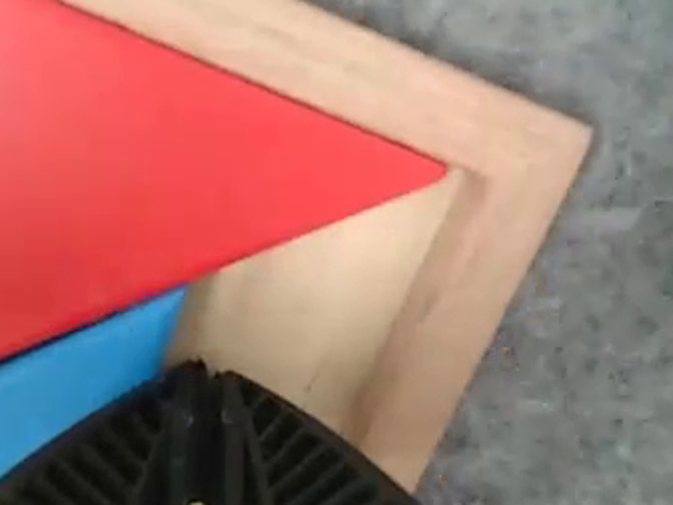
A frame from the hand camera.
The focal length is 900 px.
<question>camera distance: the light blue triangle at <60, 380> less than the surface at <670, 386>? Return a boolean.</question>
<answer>true</answer>
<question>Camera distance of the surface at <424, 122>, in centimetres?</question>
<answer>10.7 centimetres</answer>
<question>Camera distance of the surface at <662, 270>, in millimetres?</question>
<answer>125 millimetres</answer>
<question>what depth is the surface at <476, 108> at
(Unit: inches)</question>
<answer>4.2 inches</answer>
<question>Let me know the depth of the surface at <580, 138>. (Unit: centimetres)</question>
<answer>11.0 centimetres</answer>
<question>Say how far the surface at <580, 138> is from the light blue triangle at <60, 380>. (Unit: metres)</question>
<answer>0.069 metres</answer>
